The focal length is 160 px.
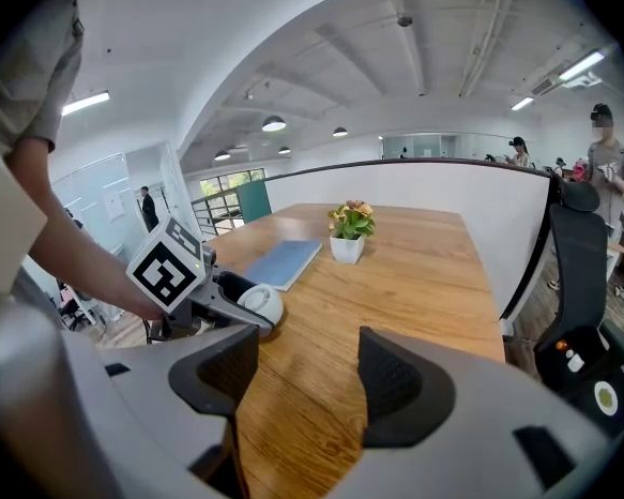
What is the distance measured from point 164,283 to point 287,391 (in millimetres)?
185

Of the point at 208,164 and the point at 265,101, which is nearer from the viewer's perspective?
the point at 265,101

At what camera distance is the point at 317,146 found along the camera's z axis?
5488mm

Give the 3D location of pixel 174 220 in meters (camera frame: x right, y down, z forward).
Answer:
(-0.172, -0.037, 0.166)

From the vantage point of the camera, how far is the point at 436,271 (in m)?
0.301

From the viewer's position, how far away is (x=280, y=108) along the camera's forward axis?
12.673ft

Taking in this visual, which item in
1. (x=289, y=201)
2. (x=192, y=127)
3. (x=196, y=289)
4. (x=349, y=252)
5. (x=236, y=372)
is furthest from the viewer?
(x=192, y=127)

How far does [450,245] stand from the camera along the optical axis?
37.7 centimetres

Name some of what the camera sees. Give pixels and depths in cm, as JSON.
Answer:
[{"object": "fan", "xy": [259, 302], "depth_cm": 23.2}]

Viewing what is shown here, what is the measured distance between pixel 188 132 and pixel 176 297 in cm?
322.7

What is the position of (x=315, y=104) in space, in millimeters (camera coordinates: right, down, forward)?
(94, -4506, 3996)

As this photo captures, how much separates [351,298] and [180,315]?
262 millimetres

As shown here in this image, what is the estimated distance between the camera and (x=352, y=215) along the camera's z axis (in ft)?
1.072

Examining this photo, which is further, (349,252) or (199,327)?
(349,252)

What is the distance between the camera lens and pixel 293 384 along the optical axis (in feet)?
0.534

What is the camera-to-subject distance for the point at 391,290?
0.923 ft

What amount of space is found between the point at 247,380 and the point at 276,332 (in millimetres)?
175

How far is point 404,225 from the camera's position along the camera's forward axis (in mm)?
543
